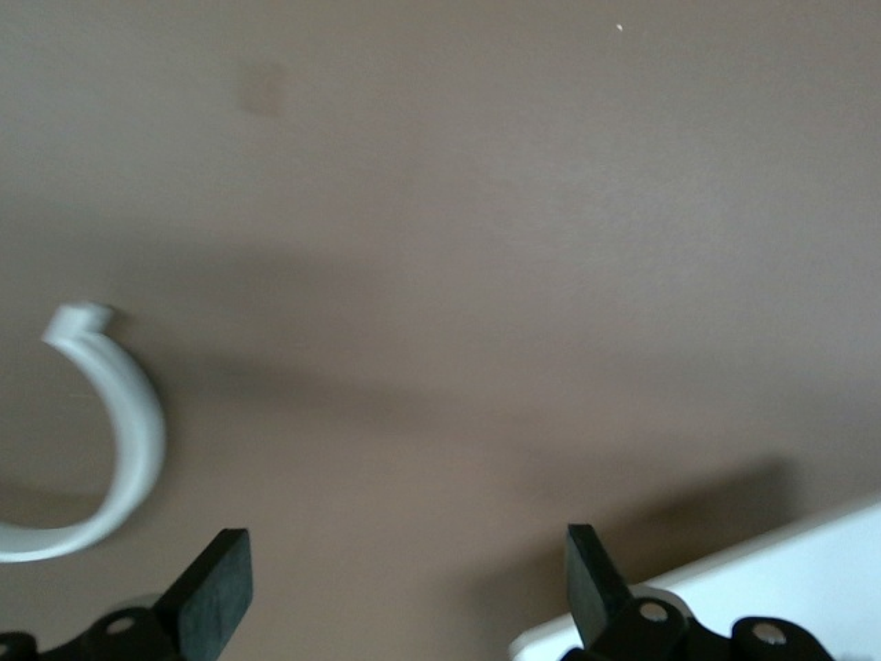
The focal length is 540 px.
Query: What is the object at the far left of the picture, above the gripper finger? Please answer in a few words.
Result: A white curved, hook-like piece.
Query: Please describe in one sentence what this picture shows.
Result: The picture shows two black gripper fingers over a plain brownish-grey surface, with a white curved piece on the left and part of a white flat-sided object in the lower right corner.
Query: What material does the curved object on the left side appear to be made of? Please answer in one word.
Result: Plastic
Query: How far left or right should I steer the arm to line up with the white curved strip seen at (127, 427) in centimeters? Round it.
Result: It comes to 19 cm left.
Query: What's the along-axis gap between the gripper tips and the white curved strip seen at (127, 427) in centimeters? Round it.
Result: It's 17 cm.
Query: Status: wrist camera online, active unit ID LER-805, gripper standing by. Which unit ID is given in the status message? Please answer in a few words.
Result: LER-805
